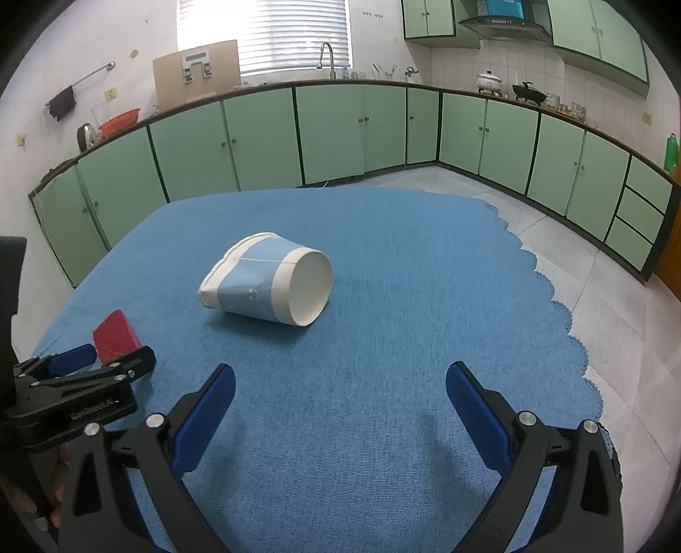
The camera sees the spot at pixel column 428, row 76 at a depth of 205.0 centimetres.
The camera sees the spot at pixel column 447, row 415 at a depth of 12.0 centimetres.
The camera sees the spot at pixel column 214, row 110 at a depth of 106.0 centimetres.
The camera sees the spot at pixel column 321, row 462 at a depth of 10.8 centimetres.
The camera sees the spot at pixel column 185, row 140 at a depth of 107.1 centimetres.
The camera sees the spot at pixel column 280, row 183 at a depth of 155.7 centimetres.
